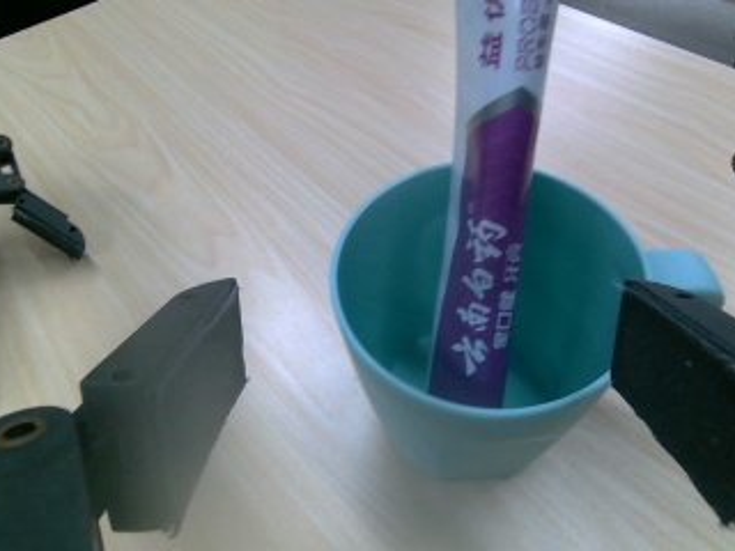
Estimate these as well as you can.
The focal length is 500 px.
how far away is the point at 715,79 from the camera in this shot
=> 33.3 cm
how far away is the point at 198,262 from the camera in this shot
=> 27.9 cm
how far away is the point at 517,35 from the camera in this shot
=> 11.1 cm
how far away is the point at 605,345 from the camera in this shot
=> 15.2 cm
